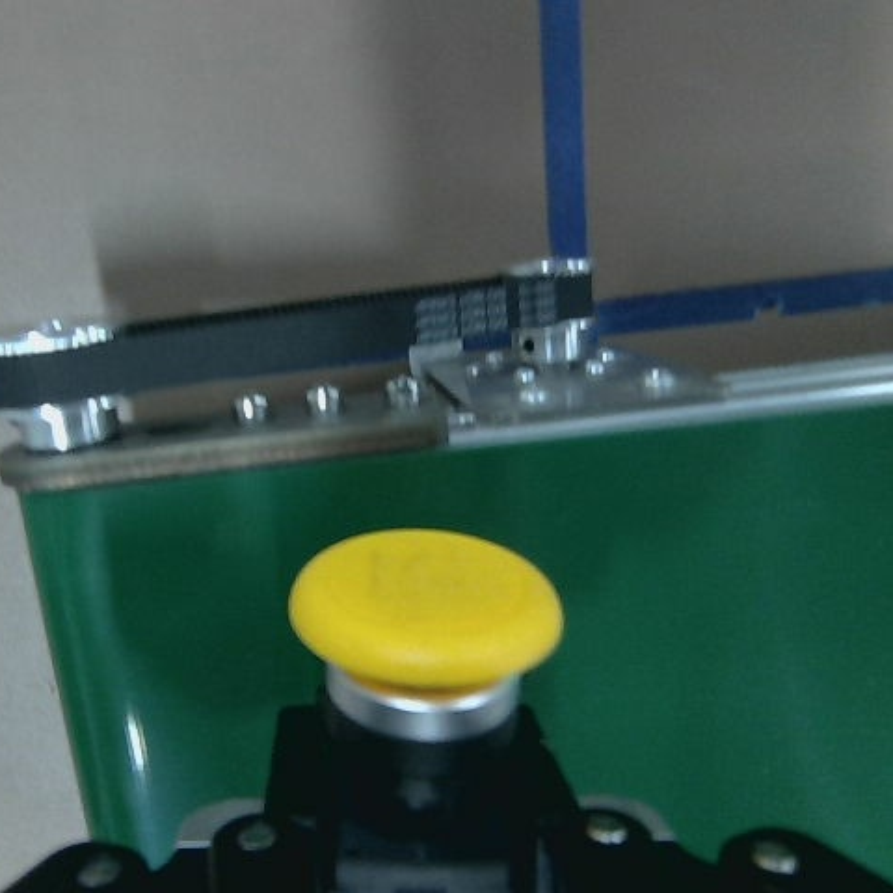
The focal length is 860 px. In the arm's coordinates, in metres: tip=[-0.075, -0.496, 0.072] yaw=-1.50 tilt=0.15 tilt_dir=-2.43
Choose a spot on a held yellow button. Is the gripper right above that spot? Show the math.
Held yellow button: pixel (425, 603)
Spot straight below the gripper: (355, 588)
Gap right in the picture ~ 0.001 m
Gap up in the picture ~ 0.039 m
Picture right, in the arm's axes = (cos(yaw), sin(yaw)) = (cos(-1.50), sin(-1.50)) = (0.071, -0.997)
Picture up, in the arm's axes = (-sin(yaw), cos(yaw)) = (0.997, 0.071)
Move = gap right * picture right + gap up * picture up = 0.001 * (0.071, -0.997) + 0.039 * (0.997, 0.071) = (0.039, 0.002) m
Target = tip + move = (-0.075, -0.496) + (0.039, 0.002) = (-0.036, -0.494) m
Distance to move = sqrt(0.039**2 + 0.002**2) = 0.039 m
Lined up (within 0.02 m)? 0.039 >= 0.02, so no
